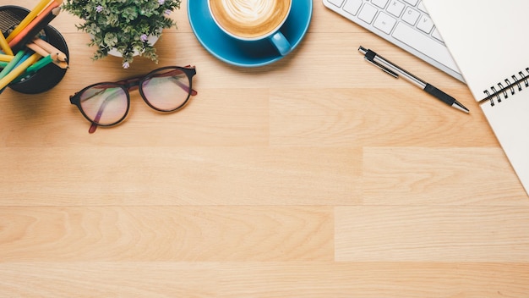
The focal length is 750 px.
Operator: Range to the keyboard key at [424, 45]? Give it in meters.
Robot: ~0.82 meters
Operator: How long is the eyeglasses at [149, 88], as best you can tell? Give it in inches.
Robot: ~5 inches
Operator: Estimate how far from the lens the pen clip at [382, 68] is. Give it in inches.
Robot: ~33 inches
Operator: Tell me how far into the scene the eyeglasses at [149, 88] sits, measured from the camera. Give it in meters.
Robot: ~0.83 meters
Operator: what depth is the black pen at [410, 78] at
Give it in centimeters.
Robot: ~82 centimeters
